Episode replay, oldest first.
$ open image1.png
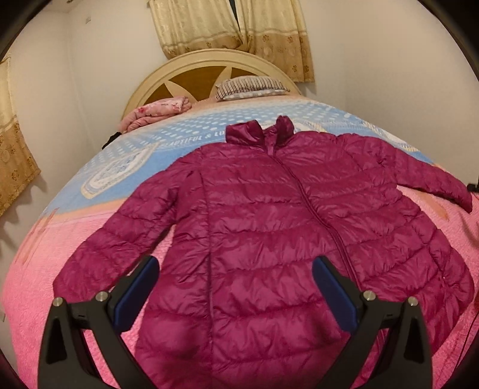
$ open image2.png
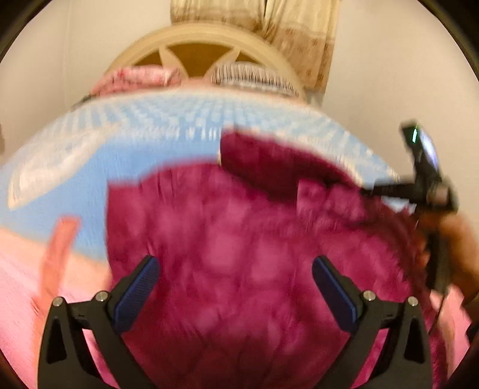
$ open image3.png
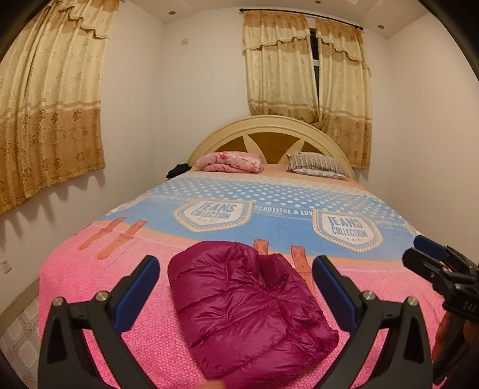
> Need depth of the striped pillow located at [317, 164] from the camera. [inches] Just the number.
62.2
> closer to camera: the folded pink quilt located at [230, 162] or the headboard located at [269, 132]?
folded pink quilt
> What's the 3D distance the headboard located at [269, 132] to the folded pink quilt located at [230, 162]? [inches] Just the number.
26.7
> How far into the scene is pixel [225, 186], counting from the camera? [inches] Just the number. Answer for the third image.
45.4
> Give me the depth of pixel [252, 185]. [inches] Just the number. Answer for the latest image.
45.0
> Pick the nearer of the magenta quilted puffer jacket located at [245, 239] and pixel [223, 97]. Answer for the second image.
magenta quilted puffer jacket located at [245, 239]
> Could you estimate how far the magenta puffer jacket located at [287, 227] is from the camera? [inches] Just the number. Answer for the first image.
8.9
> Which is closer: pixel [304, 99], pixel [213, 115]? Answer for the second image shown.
pixel [213, 115]
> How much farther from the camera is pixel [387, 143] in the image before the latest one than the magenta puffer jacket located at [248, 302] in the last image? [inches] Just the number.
32.9
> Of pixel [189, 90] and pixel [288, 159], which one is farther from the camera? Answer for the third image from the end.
pixel [189, 90]
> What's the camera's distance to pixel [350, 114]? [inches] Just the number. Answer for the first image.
28.3
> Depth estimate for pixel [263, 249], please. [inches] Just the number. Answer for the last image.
20.7
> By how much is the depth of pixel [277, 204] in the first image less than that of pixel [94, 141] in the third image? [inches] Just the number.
35.6
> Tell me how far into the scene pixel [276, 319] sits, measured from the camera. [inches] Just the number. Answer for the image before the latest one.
4.5
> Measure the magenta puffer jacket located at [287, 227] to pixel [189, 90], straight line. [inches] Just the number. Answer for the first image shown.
69.6
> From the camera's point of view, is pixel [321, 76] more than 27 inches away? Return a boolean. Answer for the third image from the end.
true
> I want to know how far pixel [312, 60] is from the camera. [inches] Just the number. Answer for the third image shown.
56.6
